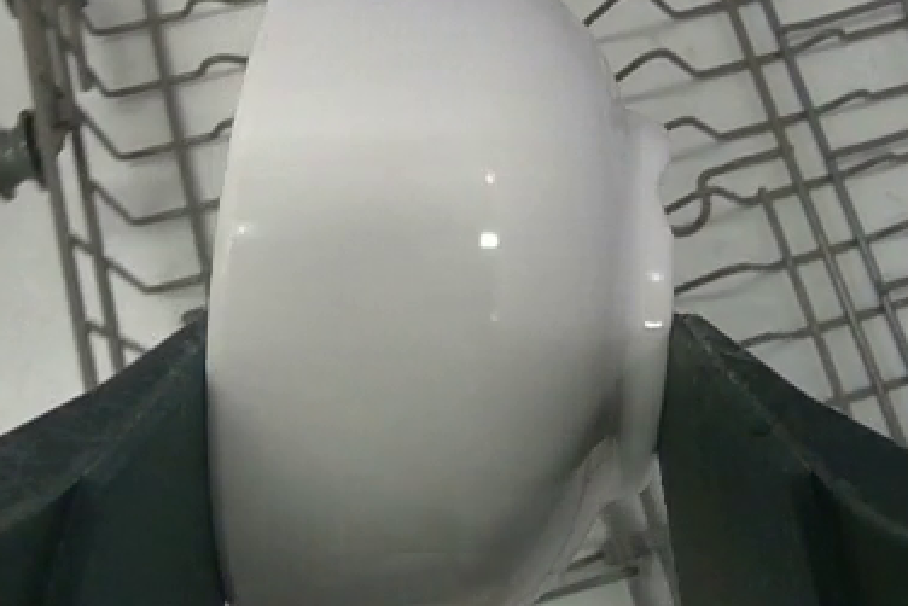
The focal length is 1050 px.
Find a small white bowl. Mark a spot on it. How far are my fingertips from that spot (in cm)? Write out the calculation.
Where the fingertips would meet: pixel (451, 332), depth: about 14.9 cm
Small white bowl: pixel (435, 230), depth: about 11.6 cm
Forward = object depth - fingertip depth = 11.6 - 14.9 = -3.3 cm
Right of the fingertips: about -0.1 cm
Down from the fingertips: about -1.5 cm
Straight-line distance = sqrt(forward^2 + right^2 + down^2) = sqrt((-3.3)^2 + (-0.1)^2 + (-1.5)^2) = 3.6 cm
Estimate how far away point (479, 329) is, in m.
0.12
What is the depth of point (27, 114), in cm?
35.6
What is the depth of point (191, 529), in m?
0.11
